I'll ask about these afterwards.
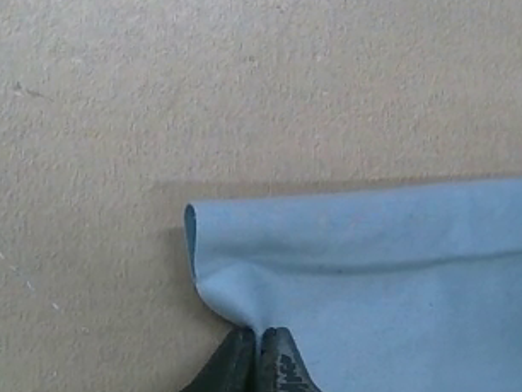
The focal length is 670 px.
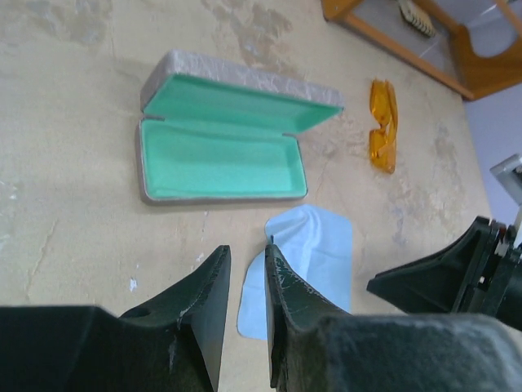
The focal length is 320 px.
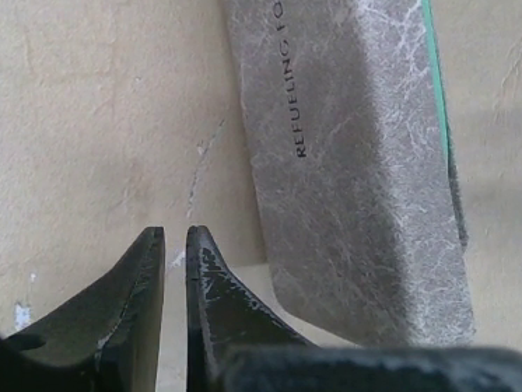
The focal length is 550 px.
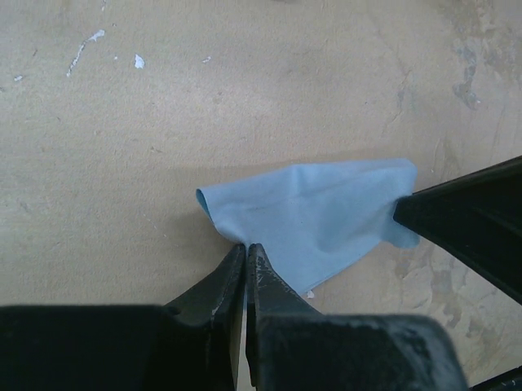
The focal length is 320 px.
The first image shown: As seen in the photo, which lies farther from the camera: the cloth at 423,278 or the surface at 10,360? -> The cloth at 423,278.
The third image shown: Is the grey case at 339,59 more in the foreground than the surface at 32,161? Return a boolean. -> True
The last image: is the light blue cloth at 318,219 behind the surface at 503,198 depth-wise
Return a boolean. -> True
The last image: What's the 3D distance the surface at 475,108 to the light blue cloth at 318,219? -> 0.216 m.
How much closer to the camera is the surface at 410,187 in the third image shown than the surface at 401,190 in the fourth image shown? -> 0.068 m.
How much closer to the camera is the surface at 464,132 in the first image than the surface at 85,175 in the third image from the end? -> 0.039 m.
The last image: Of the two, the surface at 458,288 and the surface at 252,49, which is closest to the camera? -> The surface at 252,49.
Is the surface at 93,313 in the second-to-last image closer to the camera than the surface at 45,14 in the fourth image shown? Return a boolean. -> True
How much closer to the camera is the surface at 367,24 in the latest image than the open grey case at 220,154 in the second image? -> 0.051 m.
